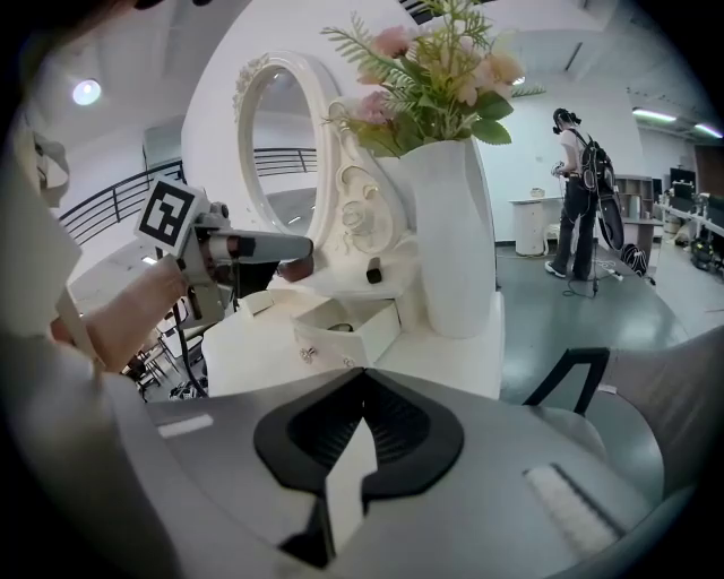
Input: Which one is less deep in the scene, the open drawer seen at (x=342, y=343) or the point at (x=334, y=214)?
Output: The open drawer seen at (x=342, y=343) is nearer.
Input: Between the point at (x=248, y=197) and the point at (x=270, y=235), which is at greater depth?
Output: The point at (x=248, y=197), by depth.
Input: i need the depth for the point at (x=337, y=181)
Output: It's about 31.0 cm away.
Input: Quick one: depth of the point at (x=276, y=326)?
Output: The camera is 43.7 cm from the point at (x=276, y=326).
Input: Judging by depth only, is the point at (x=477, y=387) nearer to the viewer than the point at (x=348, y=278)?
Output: yes
